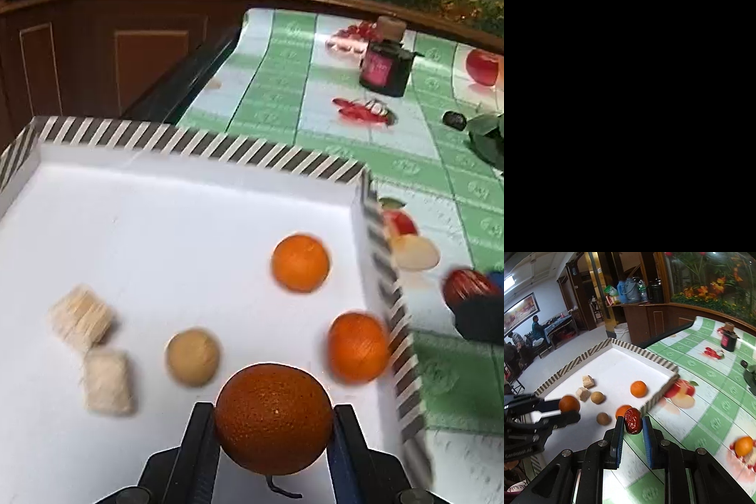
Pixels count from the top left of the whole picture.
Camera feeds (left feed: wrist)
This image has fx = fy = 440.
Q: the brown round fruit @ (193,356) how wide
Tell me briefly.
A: About 2.4 centimetres.
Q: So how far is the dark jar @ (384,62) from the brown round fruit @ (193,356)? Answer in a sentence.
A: I get 41.8 centimetres.
